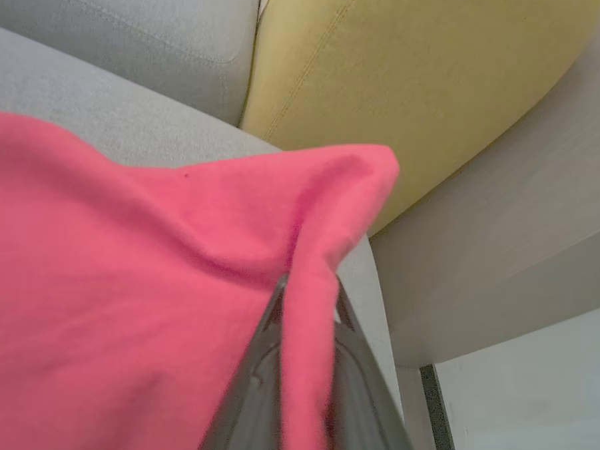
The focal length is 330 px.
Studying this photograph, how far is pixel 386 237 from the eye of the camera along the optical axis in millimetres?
613

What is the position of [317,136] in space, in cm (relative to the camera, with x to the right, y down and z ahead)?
(2.3, -11.5, 43.9)

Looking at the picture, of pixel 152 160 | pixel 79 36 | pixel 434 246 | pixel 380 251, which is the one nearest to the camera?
pixel 152 160

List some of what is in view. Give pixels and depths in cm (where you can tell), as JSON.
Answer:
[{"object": "red garment", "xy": [78, 290]}, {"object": "beige wall panel", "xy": [543, 190], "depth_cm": 39.8}]

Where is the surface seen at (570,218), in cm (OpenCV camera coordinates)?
(30.6, -0.8, 36.2)

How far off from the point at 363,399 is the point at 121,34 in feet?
1.600

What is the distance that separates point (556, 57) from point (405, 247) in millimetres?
316

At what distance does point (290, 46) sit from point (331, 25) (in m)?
0.083

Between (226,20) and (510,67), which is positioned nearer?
(510,67)

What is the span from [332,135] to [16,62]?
0.315 meters

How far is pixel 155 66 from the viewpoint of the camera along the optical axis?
0.429 metres

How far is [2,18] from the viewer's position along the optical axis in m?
0.367

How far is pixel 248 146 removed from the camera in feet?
1.153

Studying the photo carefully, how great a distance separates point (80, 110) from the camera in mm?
250

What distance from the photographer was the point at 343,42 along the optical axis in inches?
14.46

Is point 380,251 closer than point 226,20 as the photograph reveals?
No

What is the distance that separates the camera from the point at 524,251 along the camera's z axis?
39.3cm

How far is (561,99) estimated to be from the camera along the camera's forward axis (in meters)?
0.416
